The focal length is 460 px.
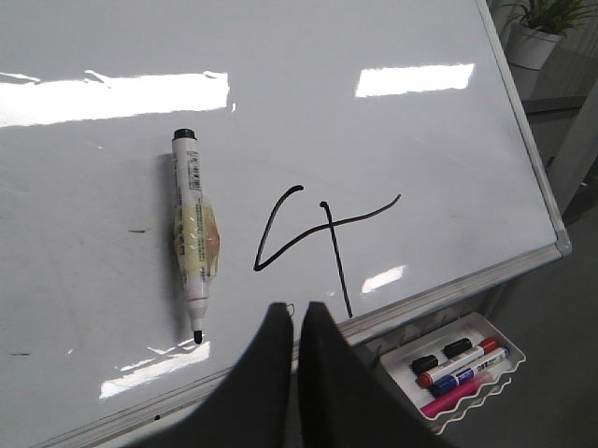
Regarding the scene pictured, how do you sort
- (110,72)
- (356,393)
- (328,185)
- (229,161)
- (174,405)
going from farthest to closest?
(328,185), (229,161), (110,72), (174,405), (356,393)

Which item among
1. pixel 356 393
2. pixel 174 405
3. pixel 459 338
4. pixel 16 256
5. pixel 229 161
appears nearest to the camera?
pixel 356 393

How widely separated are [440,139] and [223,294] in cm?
28.3

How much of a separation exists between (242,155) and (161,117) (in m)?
0.06

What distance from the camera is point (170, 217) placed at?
30.6cm

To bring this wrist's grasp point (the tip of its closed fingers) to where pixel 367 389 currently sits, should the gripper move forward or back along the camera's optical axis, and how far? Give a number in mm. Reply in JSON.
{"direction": "back", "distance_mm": 40}

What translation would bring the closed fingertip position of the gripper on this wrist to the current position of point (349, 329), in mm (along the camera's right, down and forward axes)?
(39, 63, 241)

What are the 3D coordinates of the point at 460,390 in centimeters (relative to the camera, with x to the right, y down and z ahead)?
(18.2, 20.9, 52.6)

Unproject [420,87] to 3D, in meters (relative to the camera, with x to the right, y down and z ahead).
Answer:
(0.123, -0.121, 0.474)

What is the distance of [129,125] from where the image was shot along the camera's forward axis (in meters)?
0.30

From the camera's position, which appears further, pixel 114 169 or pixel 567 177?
pixel 567 177

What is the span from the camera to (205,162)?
32.9cm

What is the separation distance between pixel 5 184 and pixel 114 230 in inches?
2.46

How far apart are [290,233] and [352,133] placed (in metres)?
0.12

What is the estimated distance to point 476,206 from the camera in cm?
48.1

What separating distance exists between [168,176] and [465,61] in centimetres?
37.9

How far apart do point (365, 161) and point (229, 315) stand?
18.5 cm

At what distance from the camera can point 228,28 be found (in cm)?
36.3

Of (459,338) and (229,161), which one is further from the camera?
(459,338)

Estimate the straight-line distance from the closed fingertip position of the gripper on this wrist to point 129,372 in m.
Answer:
0.20

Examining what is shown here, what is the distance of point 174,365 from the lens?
286 millimetres

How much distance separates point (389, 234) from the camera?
40.7 centimetres

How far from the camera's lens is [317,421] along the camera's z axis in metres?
0.08

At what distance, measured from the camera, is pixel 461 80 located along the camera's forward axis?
1.685ft

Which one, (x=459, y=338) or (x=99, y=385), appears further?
(x=459, y=338)

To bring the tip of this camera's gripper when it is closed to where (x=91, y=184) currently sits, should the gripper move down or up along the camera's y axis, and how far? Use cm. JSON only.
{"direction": "up", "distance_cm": 4.6}

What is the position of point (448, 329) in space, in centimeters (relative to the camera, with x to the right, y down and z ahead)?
(19.5, 16.1, 60.4)
